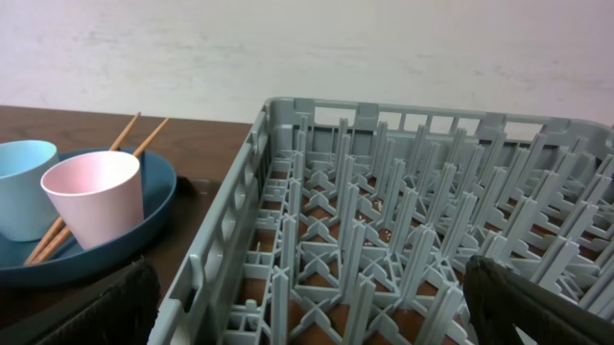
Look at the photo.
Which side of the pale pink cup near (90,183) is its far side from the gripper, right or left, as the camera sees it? left
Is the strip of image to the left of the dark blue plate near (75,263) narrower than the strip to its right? yes
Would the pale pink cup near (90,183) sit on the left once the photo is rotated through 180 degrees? no
